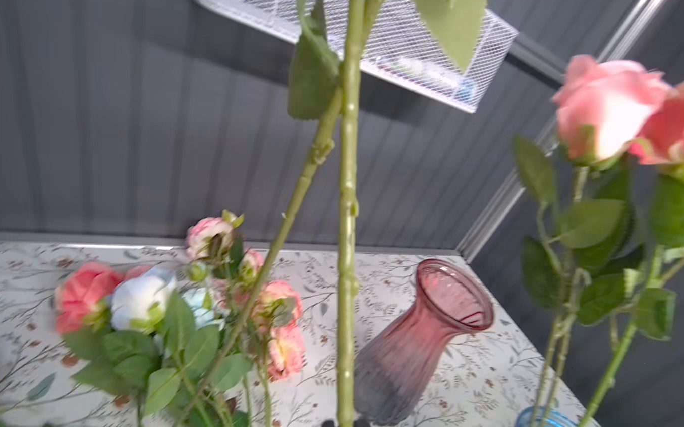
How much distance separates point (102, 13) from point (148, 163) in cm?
18.0

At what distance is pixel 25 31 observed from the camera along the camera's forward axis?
0.385m

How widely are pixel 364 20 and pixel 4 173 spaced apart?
1.873ft

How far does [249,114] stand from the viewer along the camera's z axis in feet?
1.732

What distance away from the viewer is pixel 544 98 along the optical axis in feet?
2.464

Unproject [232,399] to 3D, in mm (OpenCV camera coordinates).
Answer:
(-134, 214, 396)

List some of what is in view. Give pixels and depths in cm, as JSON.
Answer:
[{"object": "rose stem", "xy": [346, 310], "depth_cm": 8.0}]

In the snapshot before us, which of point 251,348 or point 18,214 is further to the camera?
point 18,214

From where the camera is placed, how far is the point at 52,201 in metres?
0.490

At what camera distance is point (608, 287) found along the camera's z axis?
21.9cm

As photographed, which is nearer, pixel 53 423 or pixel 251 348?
pixel 53 423

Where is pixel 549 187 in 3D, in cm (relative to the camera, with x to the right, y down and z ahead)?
(14.9, -1.6, 24.5)

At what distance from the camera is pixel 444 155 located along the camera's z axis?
0.738 meters

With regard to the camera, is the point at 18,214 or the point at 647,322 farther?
the point at 18,214

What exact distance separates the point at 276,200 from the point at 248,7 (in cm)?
33.8

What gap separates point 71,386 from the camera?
35.0 centimetres

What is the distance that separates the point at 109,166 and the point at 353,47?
20.83 inches

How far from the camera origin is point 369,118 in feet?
2.013
